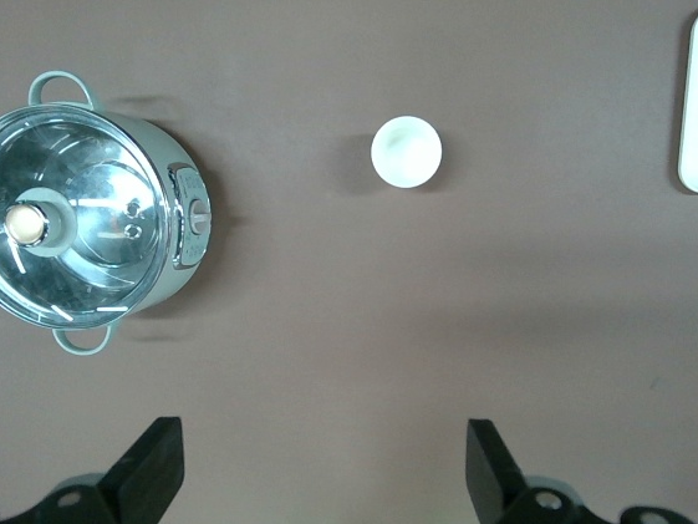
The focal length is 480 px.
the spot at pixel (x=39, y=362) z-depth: 69.0 centimetres
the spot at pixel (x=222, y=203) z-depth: 63.7 centimetres
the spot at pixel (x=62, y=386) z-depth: 69.3 centimetres
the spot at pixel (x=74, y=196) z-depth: 59.5 centimetres
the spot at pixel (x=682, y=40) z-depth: 56.7 centimetres
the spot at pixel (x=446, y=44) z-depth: 58.8 centimetres
